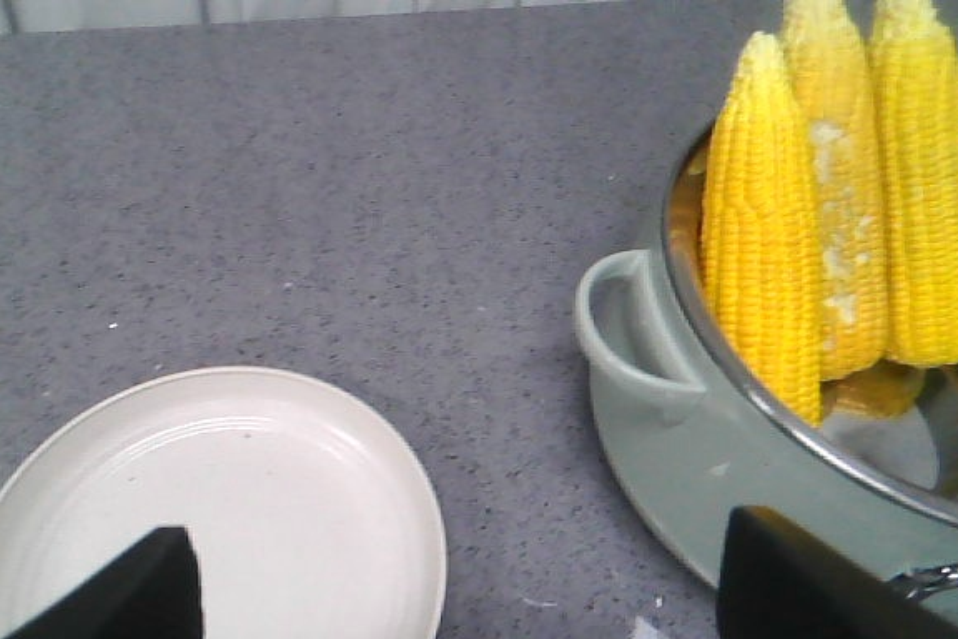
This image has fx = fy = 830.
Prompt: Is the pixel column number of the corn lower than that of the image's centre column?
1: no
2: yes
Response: 1: no

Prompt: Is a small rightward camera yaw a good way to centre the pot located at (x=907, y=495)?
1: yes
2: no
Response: 1: yes

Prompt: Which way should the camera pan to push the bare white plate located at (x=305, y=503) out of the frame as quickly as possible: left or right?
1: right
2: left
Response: 1: right

